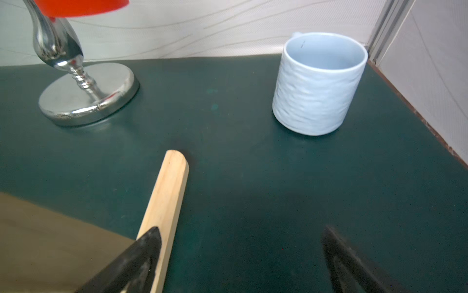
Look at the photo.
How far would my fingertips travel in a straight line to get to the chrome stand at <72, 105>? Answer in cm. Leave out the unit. 35.1
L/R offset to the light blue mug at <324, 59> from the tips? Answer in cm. right by 11.7
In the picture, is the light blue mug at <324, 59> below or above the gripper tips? above
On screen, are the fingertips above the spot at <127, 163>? no
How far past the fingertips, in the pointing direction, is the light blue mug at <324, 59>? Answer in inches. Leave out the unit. 7.7
